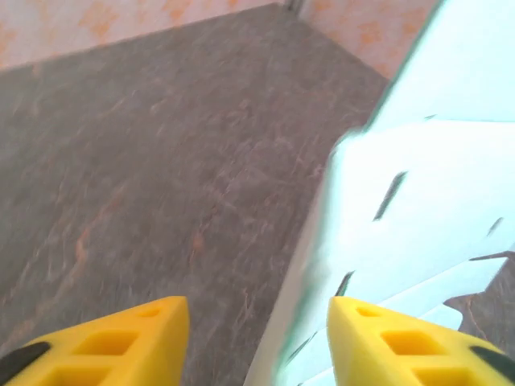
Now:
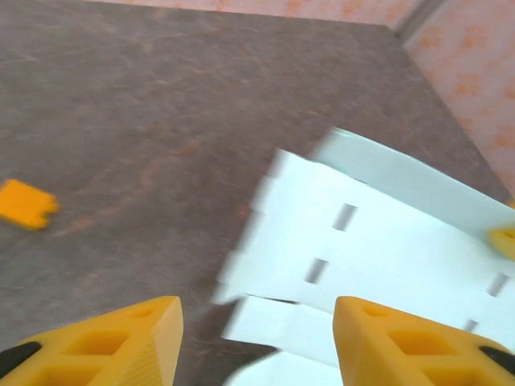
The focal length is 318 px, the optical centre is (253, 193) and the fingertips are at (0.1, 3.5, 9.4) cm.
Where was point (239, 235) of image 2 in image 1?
[201, 266]
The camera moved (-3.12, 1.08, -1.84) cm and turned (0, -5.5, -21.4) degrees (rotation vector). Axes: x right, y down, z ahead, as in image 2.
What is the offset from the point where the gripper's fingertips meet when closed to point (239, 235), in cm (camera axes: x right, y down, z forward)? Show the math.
Same point in image 1: (201, 266)
Lens distortion: small
Without the rotation = (201, 266) rotated by (0, 5.5, 21.4) degrees = (209, 247)
Disparity in x = 209 - 239 = -30 px
Pixels from centre = 209 - 253 = -44 px
Depth = (focal length * move right - pixels from centre * move ahead) / disparity = (318 * (-3.12) - (-44) * (-1.84)) / (-30) = (-992.16 - 80.96) / (-30) = -1073.12 / (-30) = 35.8 cm
Right of the camera = (x - centre x) * depth / focal length = (239 - 253) * 35.8 / 318 = -1.6 cm
Down from the camera = (y - centre y) * depth / focal length = (235 - 193) * 35.8 / 318 = 4.7 cm
Offset = (right, down, depth) - fingertips = (-1.6, 4.7, 35.8) - (0.1, 3.5, 9.4) = (-1.7, 1.2, 26.4) cm
Between the fingers? no
